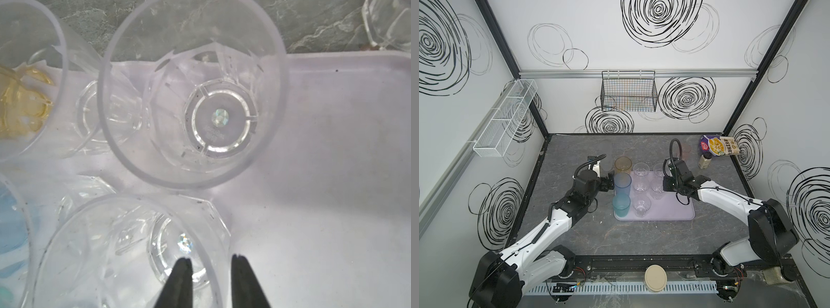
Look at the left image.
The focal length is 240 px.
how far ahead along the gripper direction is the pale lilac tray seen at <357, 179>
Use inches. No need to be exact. 3
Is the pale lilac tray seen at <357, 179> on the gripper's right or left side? right
